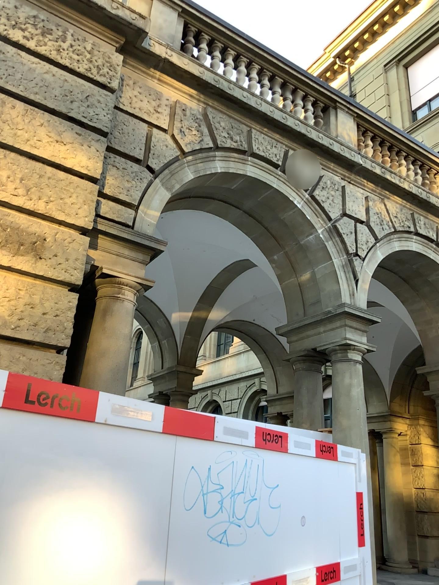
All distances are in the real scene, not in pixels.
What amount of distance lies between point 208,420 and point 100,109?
3.10m

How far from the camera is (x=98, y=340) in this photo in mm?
4180

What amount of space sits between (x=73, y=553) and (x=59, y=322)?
1.88m

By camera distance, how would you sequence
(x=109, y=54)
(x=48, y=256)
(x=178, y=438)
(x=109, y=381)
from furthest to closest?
1. (x=109, y=54)
2. (x=109, y=381)
3. (x=48, y=256)
4. (x=178, y=438)

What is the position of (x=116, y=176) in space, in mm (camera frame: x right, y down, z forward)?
(-957, -1036, 4559)

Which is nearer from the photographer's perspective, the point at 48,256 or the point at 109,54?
the point at 48,256

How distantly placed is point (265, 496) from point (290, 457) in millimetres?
475

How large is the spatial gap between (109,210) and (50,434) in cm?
259

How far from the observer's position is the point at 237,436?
336 cm

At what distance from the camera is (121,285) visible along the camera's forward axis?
4355 millimetres

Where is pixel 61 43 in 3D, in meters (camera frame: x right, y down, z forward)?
(-1.44, -2.23, 4.46)

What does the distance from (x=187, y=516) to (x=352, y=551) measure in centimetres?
272

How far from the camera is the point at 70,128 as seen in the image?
4277 mm

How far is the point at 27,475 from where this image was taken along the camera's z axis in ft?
6.67

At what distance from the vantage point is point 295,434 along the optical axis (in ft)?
13.1

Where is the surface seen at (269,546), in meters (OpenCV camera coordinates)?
(0.37, 1.86, 3.49)

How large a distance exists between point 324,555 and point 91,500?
276 cm

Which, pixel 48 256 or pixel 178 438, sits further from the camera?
pixel 48 256

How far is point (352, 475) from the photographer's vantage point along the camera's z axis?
4898 mm

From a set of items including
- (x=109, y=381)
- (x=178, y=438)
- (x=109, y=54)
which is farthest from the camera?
(x=109, y=54)

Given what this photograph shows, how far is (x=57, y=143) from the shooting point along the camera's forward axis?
13.6ft

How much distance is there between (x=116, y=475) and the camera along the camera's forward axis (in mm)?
2436
